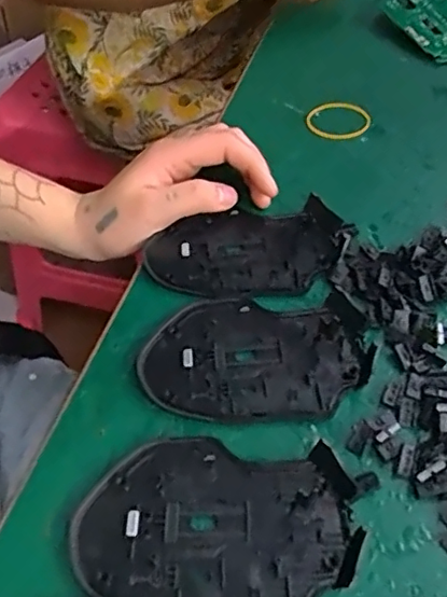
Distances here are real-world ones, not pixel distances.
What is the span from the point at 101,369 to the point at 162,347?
3.2 centimetres

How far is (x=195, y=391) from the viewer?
0.304m

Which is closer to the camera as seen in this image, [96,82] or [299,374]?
[299,374]

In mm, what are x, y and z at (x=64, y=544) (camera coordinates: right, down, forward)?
(-65, 101, 263)

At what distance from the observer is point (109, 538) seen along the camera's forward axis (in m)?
0.261

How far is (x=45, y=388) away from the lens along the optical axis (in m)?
0.464

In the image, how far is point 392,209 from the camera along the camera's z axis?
0.392 m

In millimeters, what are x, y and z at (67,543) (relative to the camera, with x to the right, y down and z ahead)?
(-64, 100, 263)

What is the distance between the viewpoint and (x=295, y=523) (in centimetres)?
26.2

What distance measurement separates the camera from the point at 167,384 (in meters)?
0.306

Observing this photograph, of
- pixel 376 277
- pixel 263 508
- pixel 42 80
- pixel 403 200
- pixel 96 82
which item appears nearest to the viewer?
pixel 263 508

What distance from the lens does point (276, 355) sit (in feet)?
1.035

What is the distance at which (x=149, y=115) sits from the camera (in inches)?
29.79

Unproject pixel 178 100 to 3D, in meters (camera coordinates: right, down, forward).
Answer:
(-0.059, -0.257, 0.780)

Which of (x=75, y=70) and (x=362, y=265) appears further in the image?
(x=75, y=70)

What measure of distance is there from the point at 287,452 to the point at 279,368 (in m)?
0.043

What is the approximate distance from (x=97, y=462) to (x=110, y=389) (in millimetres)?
37

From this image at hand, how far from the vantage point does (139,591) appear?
24.8 cm

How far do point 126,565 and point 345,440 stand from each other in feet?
0.355

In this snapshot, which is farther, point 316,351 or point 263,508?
point 316,351

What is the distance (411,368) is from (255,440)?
0.088 metres

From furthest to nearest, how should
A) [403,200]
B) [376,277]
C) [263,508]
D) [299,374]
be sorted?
[403,200]
[376,277]
[299,374]
[263,508]

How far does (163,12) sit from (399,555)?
0.653 metres
